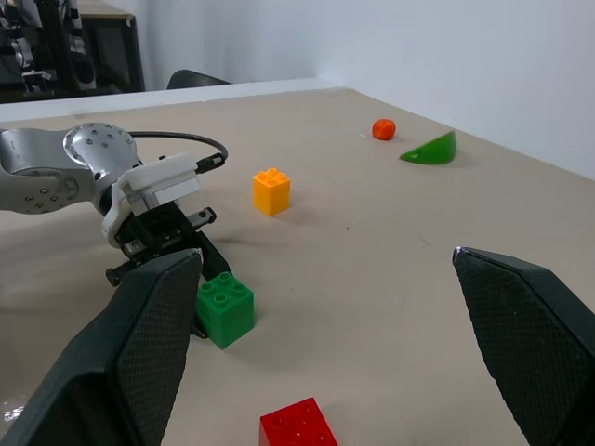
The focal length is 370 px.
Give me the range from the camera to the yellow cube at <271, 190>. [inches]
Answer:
14.9 inches
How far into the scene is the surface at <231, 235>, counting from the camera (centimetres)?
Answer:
36.5 centimetres
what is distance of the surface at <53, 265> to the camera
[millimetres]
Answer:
311 millimetres
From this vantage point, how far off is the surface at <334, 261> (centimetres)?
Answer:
34.3 centimetres
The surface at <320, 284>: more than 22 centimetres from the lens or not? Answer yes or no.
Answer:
yes
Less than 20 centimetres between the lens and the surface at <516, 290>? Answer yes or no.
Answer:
yes
